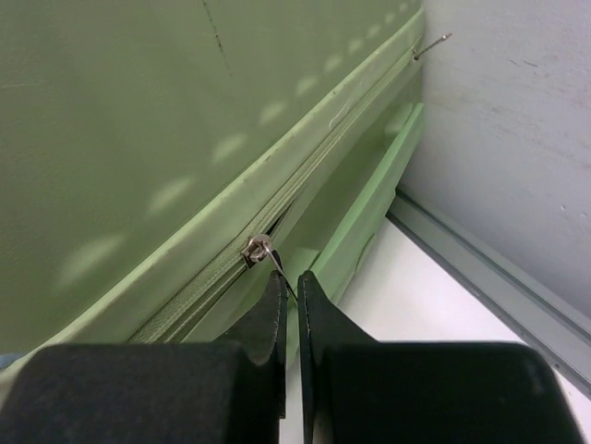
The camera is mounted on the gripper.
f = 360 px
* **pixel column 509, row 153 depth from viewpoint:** 29.4 centimeters
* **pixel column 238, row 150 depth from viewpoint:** 15.2 centimeters
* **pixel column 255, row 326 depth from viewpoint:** 8.9 centimeters
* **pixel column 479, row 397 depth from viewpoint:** 3.1 centimeters
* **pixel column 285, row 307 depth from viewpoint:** 10.3 centimeters
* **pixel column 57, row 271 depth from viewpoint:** 10.5 centimeters
